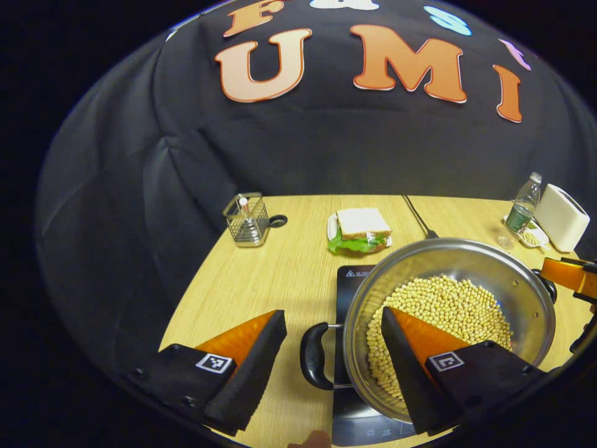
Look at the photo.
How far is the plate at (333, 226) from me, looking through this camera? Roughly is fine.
49cm.
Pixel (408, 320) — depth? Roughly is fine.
10cm.
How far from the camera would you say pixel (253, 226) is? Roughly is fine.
47cm.
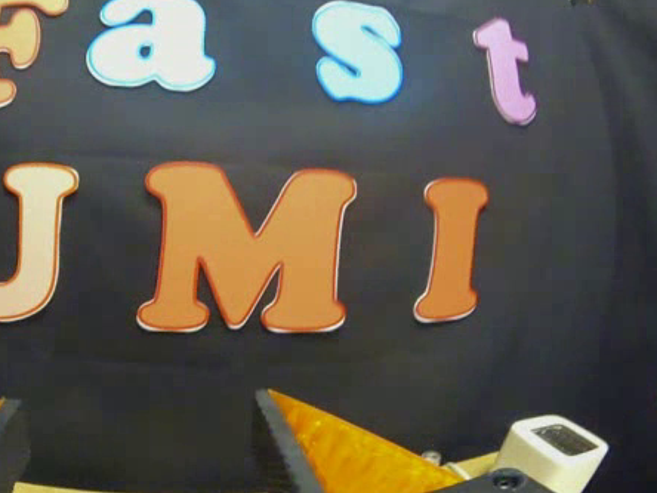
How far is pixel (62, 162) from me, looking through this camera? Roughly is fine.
68cm.
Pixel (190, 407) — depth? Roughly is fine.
76cm.
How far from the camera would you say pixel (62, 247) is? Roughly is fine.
68cm.
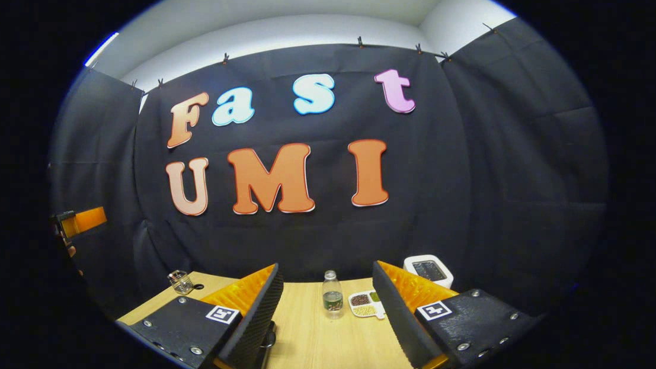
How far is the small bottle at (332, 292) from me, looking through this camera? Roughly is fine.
43cm.
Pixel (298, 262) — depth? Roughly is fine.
76cm.
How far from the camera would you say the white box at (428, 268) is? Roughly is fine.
46cm.
